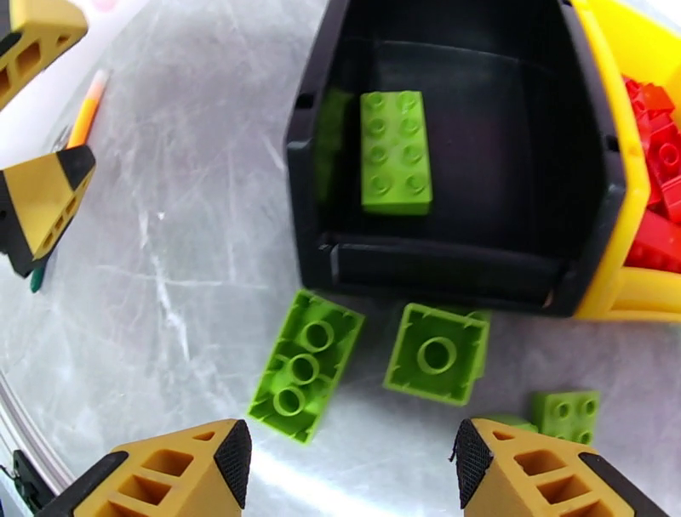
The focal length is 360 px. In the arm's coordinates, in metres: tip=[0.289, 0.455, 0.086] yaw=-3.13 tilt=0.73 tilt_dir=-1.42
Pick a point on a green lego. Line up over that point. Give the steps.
Green lego: at (320, 331)
Where the gripper would land: (374, 401)
Error right in the picture: about -0.023 m
Error up in the picture: about 0.034 m
Picture right, in the arm's axes = (cos(yaw), sin(yaw)) = (cos(-3.13), sin(-3.13)) = (-1.000, -0.012)
Picture up, in the arm's axes = (-sin(yaw), cos(yaw)) = (0.012, -1.000)
Move = error right * picture right + error up * picture up = -0.023 * (-1.000, -0.012) + 0.034 * (0.012, -1.000) = (0.023, -0.034) m
Target = tip + move = (0.289, 0.455) + (0.023, -0.034) = (0.312, 0.421) m
Length of the move = sqrt(0.023^2 + (-0.034)^2) = 0.041 m
Already lined up (within 0.02 m)? 0.041 >= 0.02, so no
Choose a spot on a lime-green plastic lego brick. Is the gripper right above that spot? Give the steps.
Lime-green plastic lego brick: at (441, 347)
Where the gripper would land: (374, 401)
Error right in the picture: about 0.027 m
Error up in the picture: about 0.026 m
Picture right, in the arm's axes = (cos(yaw), sin(yaw)) = (cos(-3.13), sin(-3.13)) = (-1.000, -0.012)
Picture up, in the arm's axes = (-sin(yaw), cos(yaw)) = (0.012, -1.000)
Move = error right * picture right + error up * picture up = 0.027 * (-1.000, -0.012) + 0.026 * (0.012, -1.000) = (-0.027, -0.026) m
Target = tip + move = (0.289, 0.455) + (-0.027, -0.026) = (0.262, 0.429) m
Length of the move = sqrt((-0.027)^2 + (-0.026)^2) = 0.037 m
Lined up (within 0.02 m)? 0.037 >= 0.02, so no
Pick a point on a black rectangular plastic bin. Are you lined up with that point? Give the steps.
Black rectangular plastic bin: at (514, 234)
Where the gripper would land: (374, 401)
Error right in the picture: about 0.073 m
Error up in the picture: about 0.079 m
Picture right, in the arm's axes = (cos(yaw), sin(yaw)) = (cos(-3.13), sin(-3.13)) = (-1.000, -0.012)
Picture up, in the arm's axes = (-sin(yaw), cos(yaw)) = (0.012, -1.000)
Move = error right * picture right + error up * picture up = 0.073 * (-1.000, -0.012) + 0.079 * (0.012, -1.000) = (-0.072, -0.080) m
Target = tip + move = (0.289, 0.455) + (-0.072, -0.080) = (0.217, 0.375) m
Length of the move = sqrt((-0.072)^2 + (-0.080)^2) = 0.108 m
Lined up (within 0.02 m)? 0.108 >= 0.02, so no
